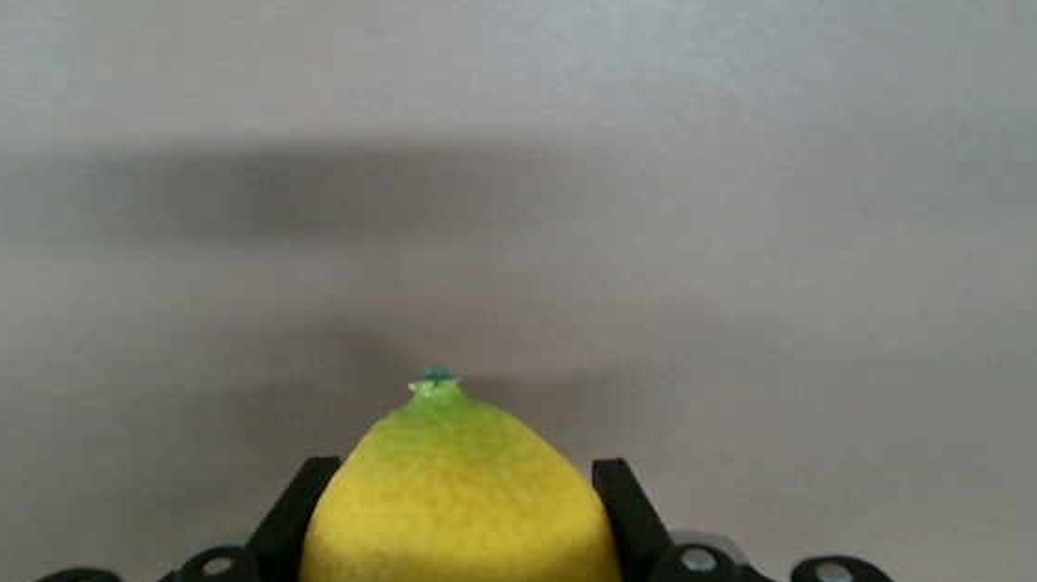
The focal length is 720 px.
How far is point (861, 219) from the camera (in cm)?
21.9
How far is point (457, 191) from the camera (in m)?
0.216
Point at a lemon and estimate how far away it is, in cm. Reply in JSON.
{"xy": [460, 545], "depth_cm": 11.1}
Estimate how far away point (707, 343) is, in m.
0.225
